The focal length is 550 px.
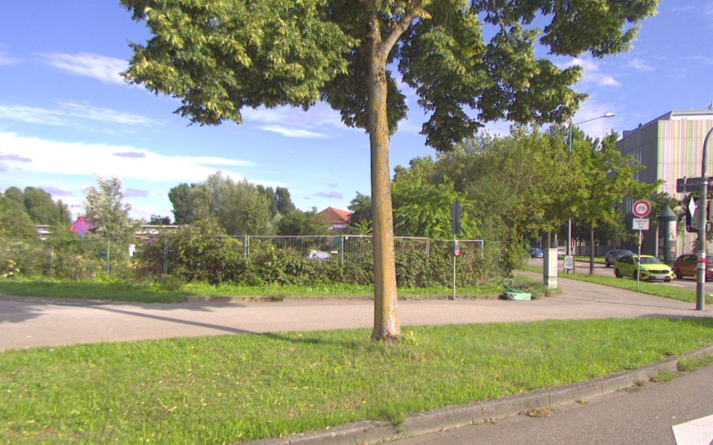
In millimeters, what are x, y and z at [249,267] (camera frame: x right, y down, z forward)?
(-3768, 1518, 19081)

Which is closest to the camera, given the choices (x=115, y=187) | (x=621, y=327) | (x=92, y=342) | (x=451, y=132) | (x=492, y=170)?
(x=92, y=342)

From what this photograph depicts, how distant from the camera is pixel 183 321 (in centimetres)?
982

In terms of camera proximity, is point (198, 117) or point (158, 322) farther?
point (158, 322)

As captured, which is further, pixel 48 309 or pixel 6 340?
pixel 48 309

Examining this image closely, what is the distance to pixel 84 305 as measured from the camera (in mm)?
11462

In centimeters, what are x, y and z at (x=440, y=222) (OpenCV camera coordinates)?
(358, 3, 2329)

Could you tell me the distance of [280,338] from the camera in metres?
8.48

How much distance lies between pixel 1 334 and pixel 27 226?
38.9 meters

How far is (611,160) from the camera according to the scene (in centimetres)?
3066

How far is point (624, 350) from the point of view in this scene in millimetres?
7893

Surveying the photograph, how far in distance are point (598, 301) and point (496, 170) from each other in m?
13.6

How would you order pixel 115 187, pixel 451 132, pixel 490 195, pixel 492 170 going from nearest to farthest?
pixel 451 132, pixel 490 195, pixel 492 170, pixel 115 187

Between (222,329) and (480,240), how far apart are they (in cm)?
1702

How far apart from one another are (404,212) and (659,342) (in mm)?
14812

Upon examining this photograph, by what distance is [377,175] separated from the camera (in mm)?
7652

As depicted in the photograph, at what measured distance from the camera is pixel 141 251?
21.2 metres

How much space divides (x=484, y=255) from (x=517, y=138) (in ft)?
28.8

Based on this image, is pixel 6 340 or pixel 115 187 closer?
pixel 6 340

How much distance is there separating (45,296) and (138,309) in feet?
13.0

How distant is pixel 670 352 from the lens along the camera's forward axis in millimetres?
7895

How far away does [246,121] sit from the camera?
6270 millimetres

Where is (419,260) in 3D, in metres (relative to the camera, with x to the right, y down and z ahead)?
(2.35, 1.38, 20.31)
